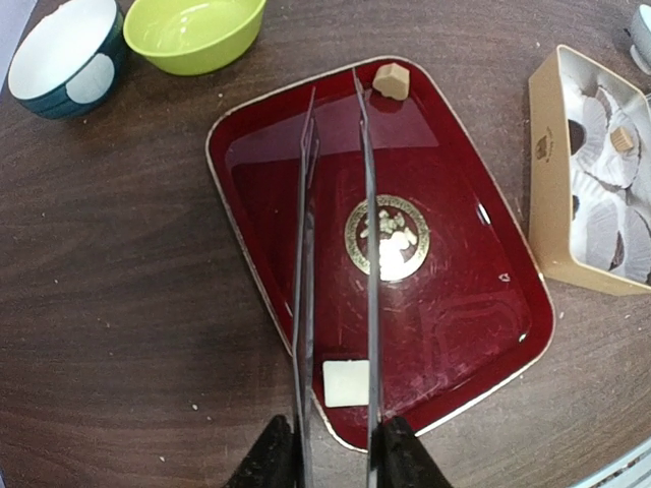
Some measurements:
Using a camera-centered coordinate system with x forward, y left, z up, where is the gold emblem, in inches?
=> (8.7, -1.8, 0.7)
